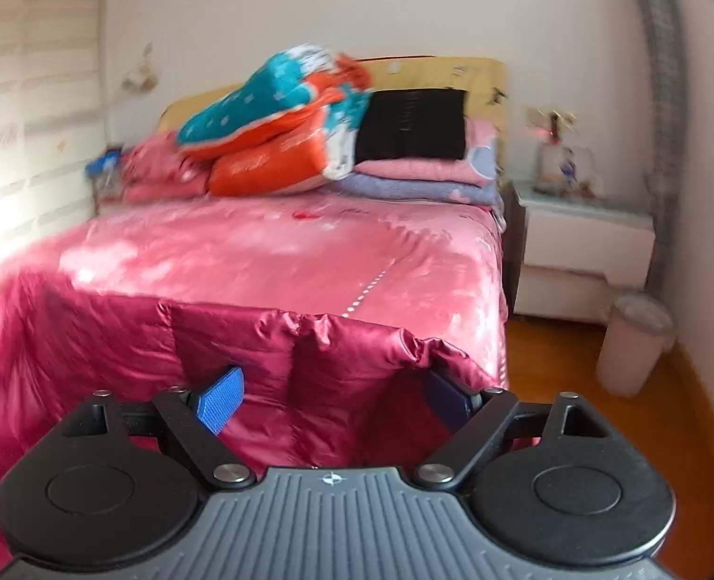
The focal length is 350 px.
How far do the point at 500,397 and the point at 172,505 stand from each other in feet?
0.286

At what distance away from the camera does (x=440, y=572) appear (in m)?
0.036

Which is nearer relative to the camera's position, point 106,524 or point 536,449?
point 106,524

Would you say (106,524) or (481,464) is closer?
(106,524)

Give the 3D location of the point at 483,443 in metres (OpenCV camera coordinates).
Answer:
(0.028, 0.034, 0.070)

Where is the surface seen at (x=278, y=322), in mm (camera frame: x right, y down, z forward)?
(-35, 14, 153)

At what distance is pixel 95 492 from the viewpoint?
4.2 cm

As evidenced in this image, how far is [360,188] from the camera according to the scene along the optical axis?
111.0cm

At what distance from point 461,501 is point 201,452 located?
5.3 centimetres

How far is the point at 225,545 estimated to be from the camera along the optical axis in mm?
39

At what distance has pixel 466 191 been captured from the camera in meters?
1.059

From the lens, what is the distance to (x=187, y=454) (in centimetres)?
6.2

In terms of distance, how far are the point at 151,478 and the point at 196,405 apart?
45mm

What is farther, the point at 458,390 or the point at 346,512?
the point at 458,390

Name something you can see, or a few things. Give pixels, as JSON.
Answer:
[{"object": "pale bin", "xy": [637, 347]}, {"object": "pink bed", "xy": [280, 253]}, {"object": "black cushion", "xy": [409, 124]}]

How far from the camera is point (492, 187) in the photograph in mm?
1059

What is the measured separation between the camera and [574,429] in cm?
7.8
